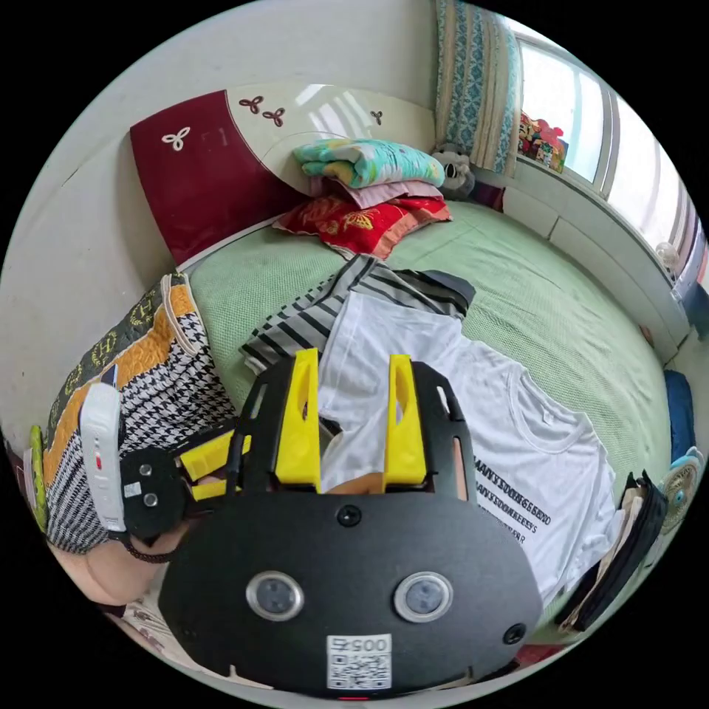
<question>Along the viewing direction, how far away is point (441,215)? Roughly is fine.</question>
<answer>The camera is 0.68 m from point (441,215).</answer>
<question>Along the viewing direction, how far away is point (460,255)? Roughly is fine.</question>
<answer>The camera is 0.58 m from point (460,255).</answer>
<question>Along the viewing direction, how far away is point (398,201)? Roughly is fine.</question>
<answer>The camera is 0.58 m from point (398,201).</answer>
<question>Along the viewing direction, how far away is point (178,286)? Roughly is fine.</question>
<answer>The camera is 0.46 m from point (178,286).</answer>
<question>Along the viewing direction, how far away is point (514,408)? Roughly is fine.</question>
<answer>The camera is 0.30 m from point (514,408).</answer>
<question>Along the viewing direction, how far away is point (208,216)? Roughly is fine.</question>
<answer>The camera is 0.48 m from point (208,216).</answer>
